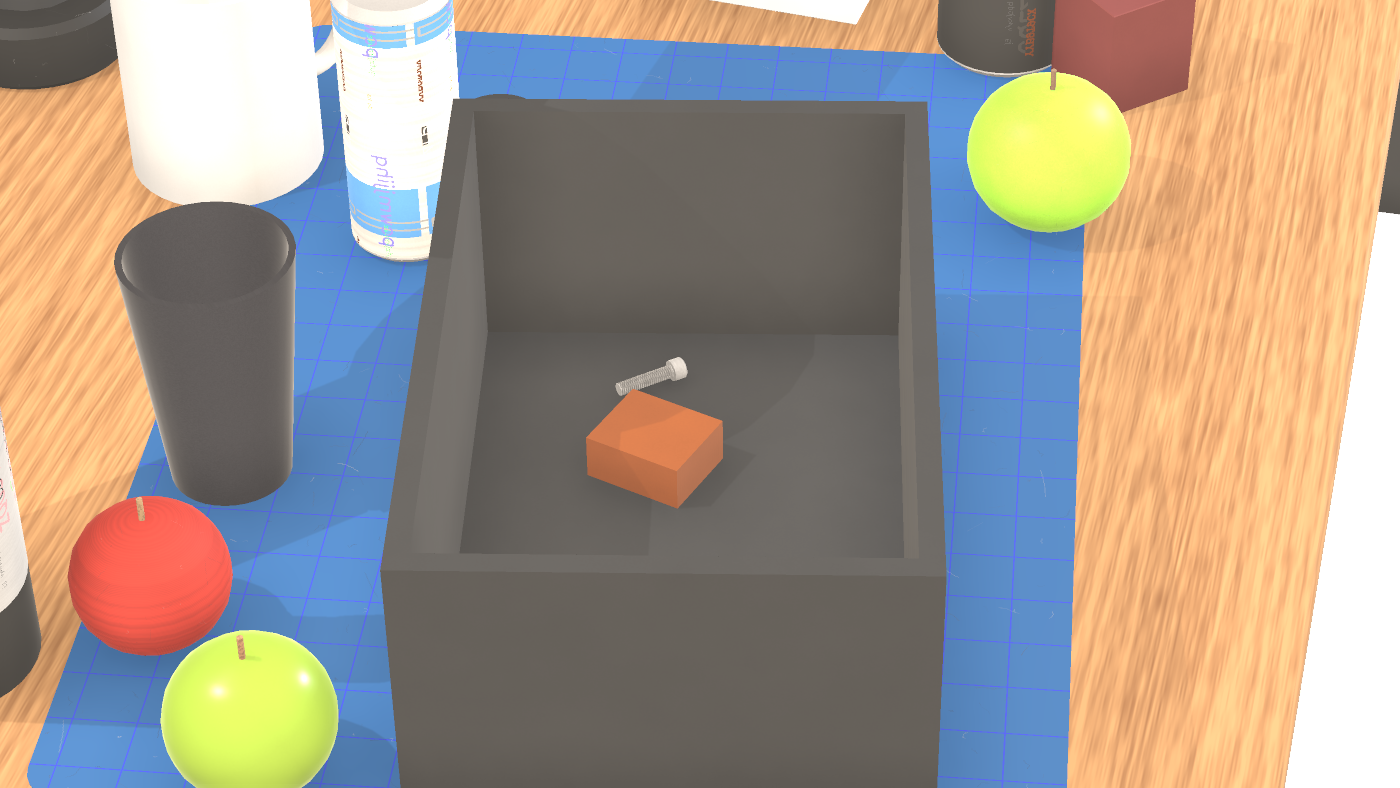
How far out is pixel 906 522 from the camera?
135.6cm

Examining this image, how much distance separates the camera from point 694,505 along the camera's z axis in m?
1.410

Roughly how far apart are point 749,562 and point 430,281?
0.684 feet

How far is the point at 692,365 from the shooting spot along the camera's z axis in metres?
1.483

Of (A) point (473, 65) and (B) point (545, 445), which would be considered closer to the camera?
(B) point (545, 445)

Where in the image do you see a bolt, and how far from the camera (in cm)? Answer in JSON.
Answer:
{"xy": [654, 376], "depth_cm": 146.7}

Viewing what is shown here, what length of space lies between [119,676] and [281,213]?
0.313 meters

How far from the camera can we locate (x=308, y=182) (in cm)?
160.0

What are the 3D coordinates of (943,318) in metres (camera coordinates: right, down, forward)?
(0.108, -0.034, 1.512)

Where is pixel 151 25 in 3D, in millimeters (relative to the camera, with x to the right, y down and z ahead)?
(-246, -165, 1528)

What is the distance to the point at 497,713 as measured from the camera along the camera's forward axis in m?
1.246

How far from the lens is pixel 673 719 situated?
4.087ft

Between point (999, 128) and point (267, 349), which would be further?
point (999, 128)

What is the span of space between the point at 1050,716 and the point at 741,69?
18.52 inches

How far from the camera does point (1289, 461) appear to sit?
4.700ft

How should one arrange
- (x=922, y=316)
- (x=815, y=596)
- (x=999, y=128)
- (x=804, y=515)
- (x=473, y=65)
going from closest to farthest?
(x=815, y=596), (x=922, y=316), (x=804, y=515), (x=999, y=128), (x=473, y=65)

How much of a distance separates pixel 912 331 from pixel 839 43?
409mm

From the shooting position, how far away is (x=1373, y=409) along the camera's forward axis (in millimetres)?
2659
